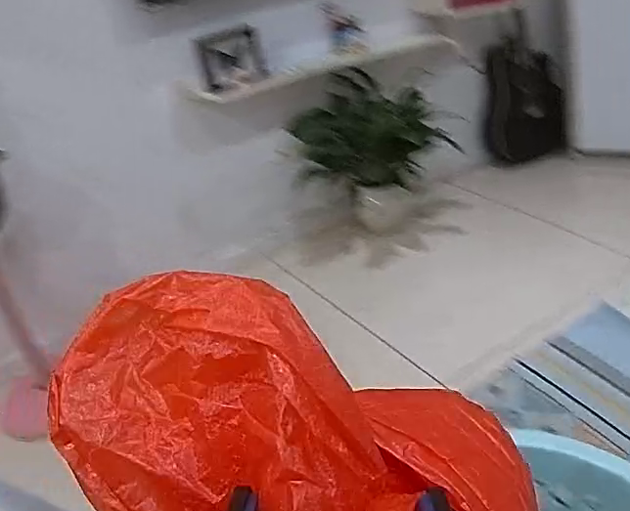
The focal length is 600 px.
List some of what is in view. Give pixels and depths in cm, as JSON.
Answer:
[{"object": "crumpled orange plastic bag", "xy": [287, 462], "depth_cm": 10.1}]

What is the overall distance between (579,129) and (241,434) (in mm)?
2400

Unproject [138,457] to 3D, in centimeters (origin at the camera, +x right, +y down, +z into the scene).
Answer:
(-3.4, 3.7, 10.7)

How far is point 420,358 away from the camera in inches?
54.92

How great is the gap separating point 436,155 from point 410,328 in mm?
934

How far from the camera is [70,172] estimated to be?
1.593 meters

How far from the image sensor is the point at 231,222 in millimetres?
1886

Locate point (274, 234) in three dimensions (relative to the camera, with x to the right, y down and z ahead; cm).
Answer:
(-13.2, -7.2, 197.1)

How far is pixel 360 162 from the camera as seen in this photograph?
1781mm

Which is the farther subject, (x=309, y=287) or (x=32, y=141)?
(x=309, y=287)

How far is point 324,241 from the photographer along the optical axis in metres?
1.993

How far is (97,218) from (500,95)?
1500 mm

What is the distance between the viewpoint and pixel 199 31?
1641 millimetres

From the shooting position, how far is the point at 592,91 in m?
2.094

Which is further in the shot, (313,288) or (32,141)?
(313,288)

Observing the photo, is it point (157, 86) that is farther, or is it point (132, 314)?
point (157, 86)

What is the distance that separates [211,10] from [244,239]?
73.2cm

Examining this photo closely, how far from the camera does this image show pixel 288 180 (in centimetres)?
193.6
